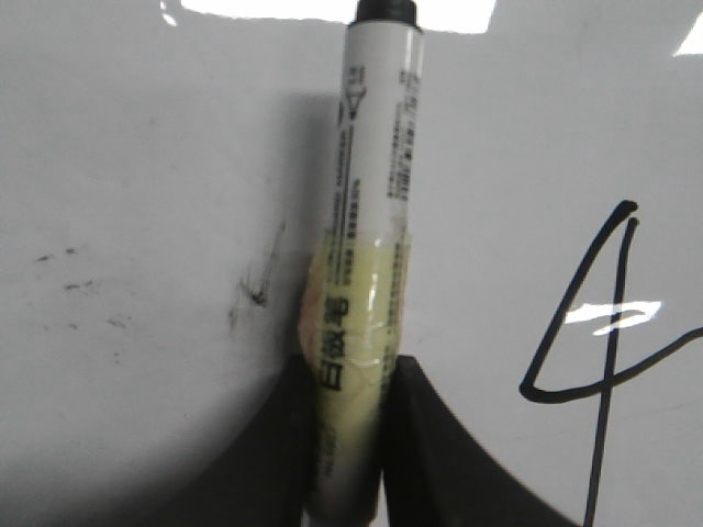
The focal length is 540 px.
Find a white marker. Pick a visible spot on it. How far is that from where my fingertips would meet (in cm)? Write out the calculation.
Where the fingertips would meet: at (350, 395), depth: about 11.6 cm
White marker: at (353, 302), depth: about 10.6 cm
Forward = object depth - fingertip depth = 10.6 - 11.6 = -1.0 cm
Right of the fingertips: about 0.1 cm
Down from the fingertips: about -2.1 cm
Distance = sqrt(forward^2 + right^2 + down^2) = sqrt((-1.0)^2 + 0.1^2 + (-2.1)^2) = 2.3 cm
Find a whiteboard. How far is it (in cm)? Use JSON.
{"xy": [167, 150], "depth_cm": 12.8}
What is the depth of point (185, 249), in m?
0.13
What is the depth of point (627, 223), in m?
0.17
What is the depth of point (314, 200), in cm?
13.9
